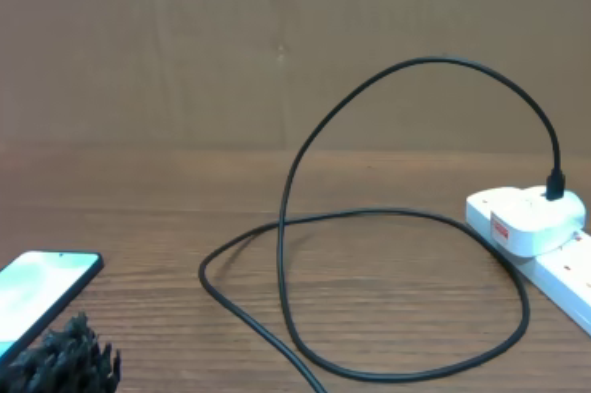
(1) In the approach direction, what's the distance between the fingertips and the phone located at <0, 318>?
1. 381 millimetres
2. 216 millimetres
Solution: 2
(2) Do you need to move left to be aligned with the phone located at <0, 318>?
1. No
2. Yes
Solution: 2
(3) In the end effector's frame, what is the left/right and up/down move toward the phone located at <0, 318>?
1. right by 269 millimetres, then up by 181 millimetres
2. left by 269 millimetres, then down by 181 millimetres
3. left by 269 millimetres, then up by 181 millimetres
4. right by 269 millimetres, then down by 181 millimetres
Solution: 2
